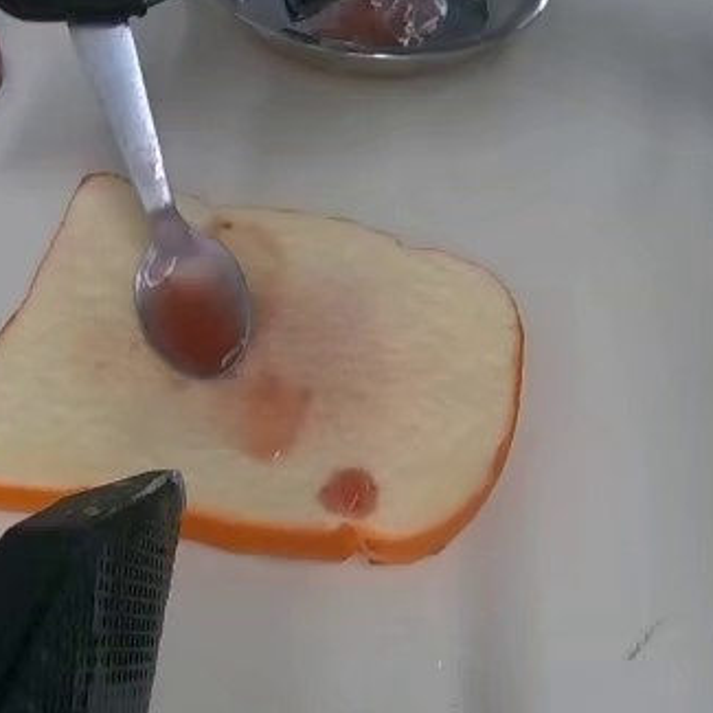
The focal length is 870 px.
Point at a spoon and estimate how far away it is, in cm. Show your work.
Pixel: (187, 284)
Opposite edges: (127, 25), (210, 375)
Size in pixels = √((210 − 127)² + (375 − 25)²) = 360 px
Actual size ≈ 9.0 cm
Distance from the camera = focal length × actual size ÷ size in pixels = 870 × 9.0 ÷ 360 = 21.8 cm
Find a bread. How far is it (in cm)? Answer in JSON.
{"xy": [358, 431], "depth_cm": 21.3}
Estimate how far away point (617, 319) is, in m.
0.26
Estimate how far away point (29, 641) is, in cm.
6.4
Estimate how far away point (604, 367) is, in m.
0.25
